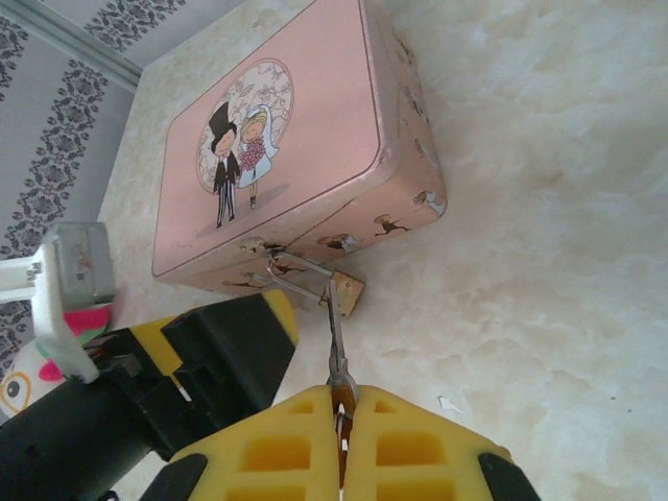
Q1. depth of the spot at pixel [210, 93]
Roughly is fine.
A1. Approximately 38 cm

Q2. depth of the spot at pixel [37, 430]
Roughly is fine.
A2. Approximately 17 cm

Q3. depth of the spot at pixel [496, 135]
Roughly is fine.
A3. Approximately 28 cm

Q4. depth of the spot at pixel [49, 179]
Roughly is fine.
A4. Approximately 72 cm

